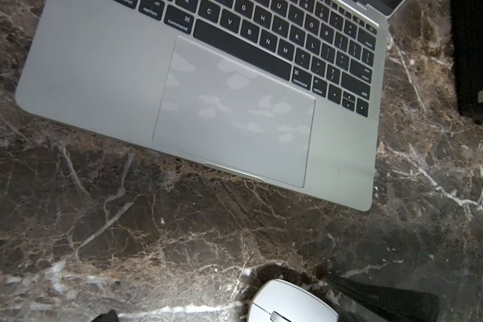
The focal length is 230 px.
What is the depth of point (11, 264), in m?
0.141
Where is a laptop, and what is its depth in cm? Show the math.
Position in the image: (240, 85)
Edge pixels: (31, 45), (380, 103)
Apparent size = sqrt((380 - 31)^2 + (103 - 45)^2) = 354 px
Actual size ≈ 31.0 cm
Depth = focal length * actual size / apparent size = 230 * 31.0 / 354 = 20.1 cm
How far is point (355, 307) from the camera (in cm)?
22.9
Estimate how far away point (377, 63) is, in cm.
25.2
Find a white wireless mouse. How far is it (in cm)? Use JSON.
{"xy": [292, 320], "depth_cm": 17.7}
